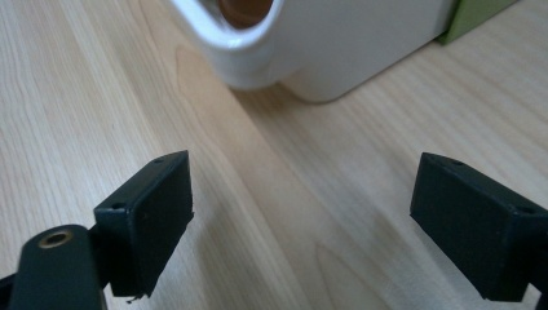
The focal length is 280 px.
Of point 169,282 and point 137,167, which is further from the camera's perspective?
point 137,167

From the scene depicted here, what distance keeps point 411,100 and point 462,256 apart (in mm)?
87

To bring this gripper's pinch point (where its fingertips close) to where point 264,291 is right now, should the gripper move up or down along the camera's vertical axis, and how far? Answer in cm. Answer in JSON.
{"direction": "down", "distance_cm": 4.2}

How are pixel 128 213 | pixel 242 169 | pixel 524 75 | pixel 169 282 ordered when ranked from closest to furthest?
pixel 128 213 < pixel 169 282 < pixel 242 169 < pixel 524 75

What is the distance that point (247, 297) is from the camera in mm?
98

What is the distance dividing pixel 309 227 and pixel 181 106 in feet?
0.276

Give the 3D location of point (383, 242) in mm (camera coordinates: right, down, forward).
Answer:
(42, 34, 107)

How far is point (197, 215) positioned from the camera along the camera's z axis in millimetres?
112

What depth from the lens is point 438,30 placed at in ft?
0.480

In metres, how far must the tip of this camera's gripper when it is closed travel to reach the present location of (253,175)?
0.019

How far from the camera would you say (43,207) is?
11.4 cm

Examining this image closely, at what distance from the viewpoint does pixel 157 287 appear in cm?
10.0

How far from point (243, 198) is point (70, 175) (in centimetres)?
7.7

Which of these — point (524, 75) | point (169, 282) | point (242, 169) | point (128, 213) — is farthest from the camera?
point (524, 75)

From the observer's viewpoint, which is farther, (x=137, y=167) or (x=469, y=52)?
(x=469, y=52)

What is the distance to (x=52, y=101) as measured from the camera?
14.0cm

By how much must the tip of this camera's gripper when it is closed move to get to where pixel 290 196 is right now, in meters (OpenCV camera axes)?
(-0.002, 0.011, 0.004)

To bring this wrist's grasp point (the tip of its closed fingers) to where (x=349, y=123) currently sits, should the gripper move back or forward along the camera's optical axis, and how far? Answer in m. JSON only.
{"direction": "forward", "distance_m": 0.021}

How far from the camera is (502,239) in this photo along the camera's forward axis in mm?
63

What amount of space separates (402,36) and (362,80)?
0.025 metres

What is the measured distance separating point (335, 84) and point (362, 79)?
0.071 ft

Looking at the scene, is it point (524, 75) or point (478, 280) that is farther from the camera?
point (524, 75)

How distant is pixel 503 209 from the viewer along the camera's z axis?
0.204ft

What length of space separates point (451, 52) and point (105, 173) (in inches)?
7.41

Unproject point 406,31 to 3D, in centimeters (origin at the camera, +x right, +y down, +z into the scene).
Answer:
(6.0, -5.5, 12.6)

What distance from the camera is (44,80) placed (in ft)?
0.480

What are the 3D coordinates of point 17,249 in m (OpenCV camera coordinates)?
(-0.097, 0.036, 0.105)
